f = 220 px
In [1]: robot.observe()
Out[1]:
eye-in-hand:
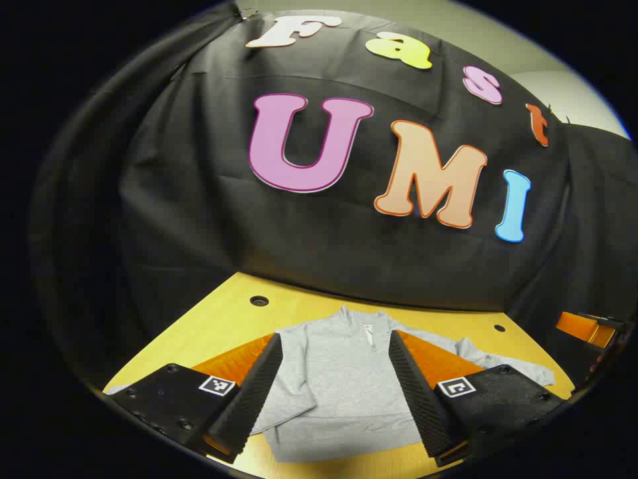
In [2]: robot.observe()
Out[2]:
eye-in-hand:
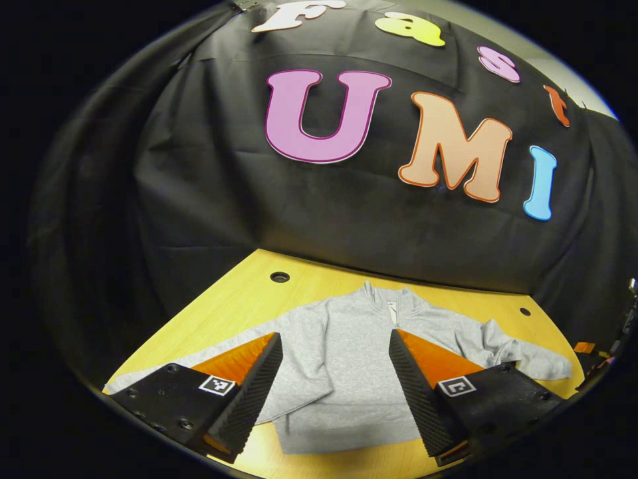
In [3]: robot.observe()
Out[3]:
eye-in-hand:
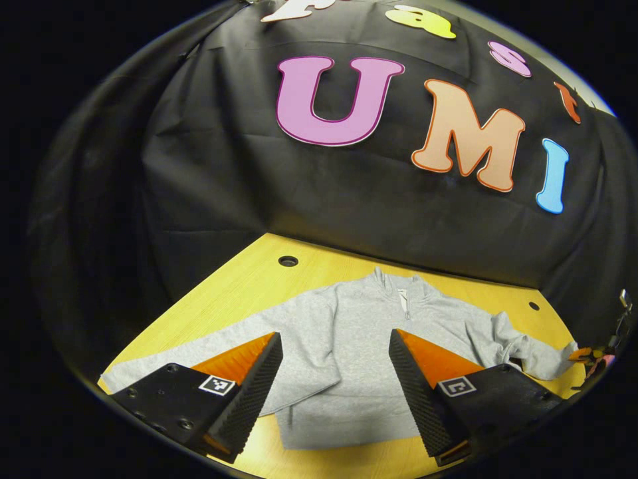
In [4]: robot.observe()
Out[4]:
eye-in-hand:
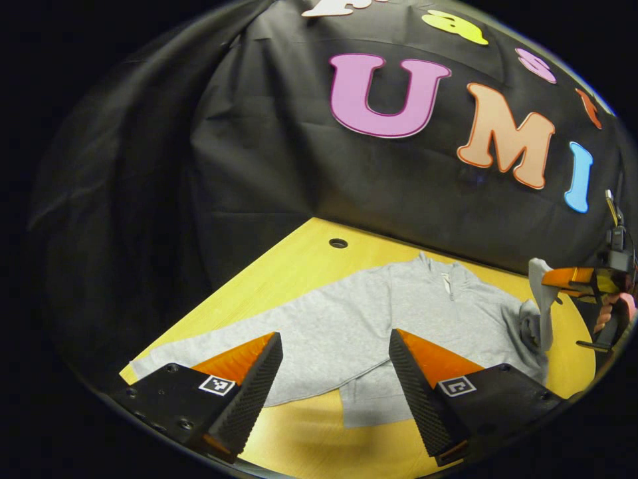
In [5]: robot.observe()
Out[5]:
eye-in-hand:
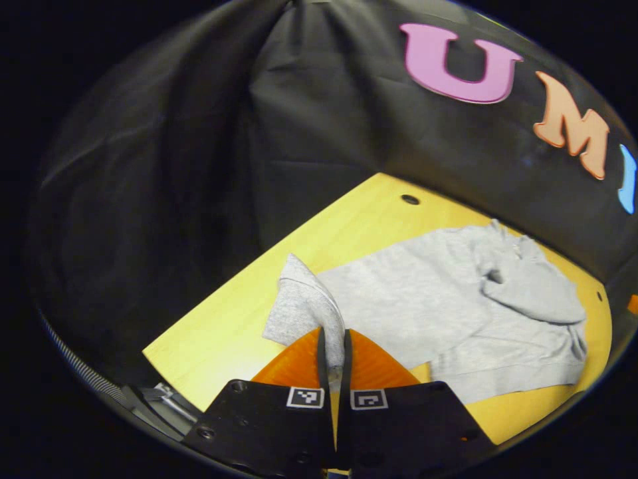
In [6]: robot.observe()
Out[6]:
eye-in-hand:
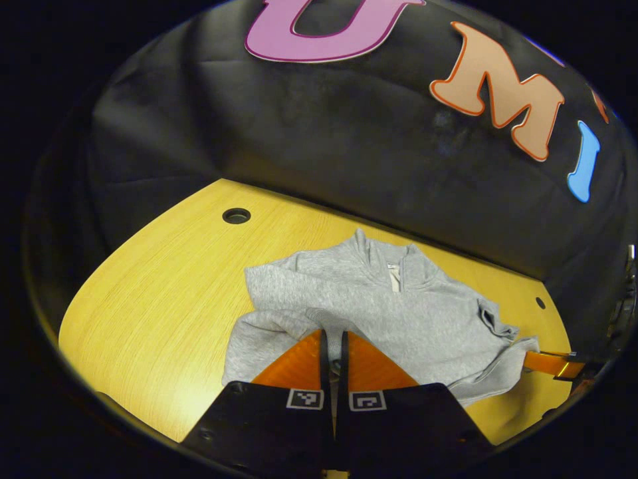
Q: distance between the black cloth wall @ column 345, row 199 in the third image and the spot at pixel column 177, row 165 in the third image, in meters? 0.522 meters.
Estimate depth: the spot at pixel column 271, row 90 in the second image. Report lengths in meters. 0.441 meters.
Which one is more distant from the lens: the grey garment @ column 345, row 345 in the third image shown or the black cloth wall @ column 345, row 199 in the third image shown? The black cloth wall.
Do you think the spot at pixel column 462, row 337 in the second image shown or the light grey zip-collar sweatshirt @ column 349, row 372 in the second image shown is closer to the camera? The light grey zip-collar sweatshirt @ column 349, row 372 in the second image shown.
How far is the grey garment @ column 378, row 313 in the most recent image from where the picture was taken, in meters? 0.236 meters.
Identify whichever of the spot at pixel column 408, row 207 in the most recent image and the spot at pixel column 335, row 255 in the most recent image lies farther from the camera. The spot at pixel column 408, row 207 in the most recent image.
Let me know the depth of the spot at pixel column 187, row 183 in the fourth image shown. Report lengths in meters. 0.572 meters.
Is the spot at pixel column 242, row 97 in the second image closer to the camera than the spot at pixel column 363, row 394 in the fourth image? No.
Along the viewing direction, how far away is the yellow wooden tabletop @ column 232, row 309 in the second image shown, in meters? 0.394 meters.
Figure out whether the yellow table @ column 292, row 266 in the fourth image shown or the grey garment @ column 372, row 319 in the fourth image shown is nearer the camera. The grey garment.
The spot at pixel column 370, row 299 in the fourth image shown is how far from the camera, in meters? 0.369 meters.
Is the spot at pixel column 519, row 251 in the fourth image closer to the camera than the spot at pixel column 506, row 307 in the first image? Yes.
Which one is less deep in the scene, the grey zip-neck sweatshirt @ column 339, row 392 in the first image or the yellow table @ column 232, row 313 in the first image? The grey zip-neck sweatshirt.
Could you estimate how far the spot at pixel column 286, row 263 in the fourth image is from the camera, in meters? 0.464 meters.
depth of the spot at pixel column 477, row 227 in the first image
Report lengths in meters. 0.519 meters.
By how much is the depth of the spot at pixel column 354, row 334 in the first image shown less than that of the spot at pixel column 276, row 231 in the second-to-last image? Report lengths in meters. 0.348 meters.
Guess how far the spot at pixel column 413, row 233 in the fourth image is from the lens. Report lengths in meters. 0.585 meters.
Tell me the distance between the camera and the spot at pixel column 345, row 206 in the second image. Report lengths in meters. 0.540 meters.
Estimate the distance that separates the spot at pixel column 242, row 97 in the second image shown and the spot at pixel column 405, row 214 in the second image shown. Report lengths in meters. 0.597 meters.
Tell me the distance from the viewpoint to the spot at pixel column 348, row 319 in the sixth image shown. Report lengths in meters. 0.222 meters.
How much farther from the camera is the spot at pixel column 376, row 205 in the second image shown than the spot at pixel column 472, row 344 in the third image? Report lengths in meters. 0.236 meters.
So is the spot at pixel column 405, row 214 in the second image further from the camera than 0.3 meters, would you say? Yes.
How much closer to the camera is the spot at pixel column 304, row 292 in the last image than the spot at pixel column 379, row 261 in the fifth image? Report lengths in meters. 0.066 meters.
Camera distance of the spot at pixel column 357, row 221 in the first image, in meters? 0.554 meters.
